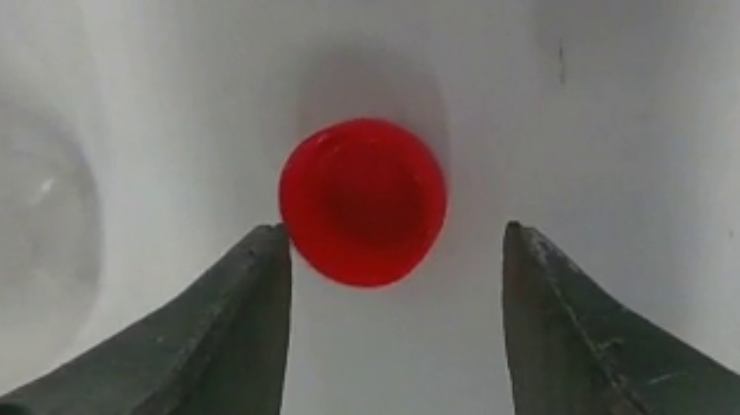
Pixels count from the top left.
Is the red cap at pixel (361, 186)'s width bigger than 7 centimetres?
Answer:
No
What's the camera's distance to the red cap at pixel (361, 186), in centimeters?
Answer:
Roughly 18.5 centimetres
